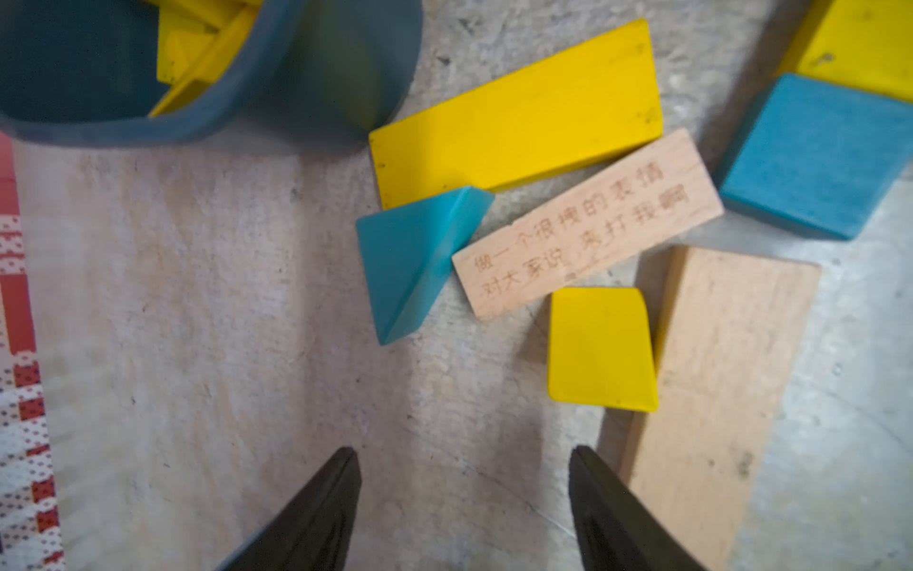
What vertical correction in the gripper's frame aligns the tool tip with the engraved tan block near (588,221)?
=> up: 6.0 centimeters
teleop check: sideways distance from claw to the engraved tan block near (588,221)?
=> right: 3.7 centimeters
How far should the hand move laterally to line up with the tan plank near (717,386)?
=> right: 7.0 centimeters
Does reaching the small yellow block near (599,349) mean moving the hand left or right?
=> right
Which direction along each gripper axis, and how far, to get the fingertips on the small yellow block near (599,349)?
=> right: 4.1 centimeters; up: 2.8 centimeters; forward: 1.5 centimeters
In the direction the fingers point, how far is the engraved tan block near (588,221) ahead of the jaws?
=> 3.0 centimeters
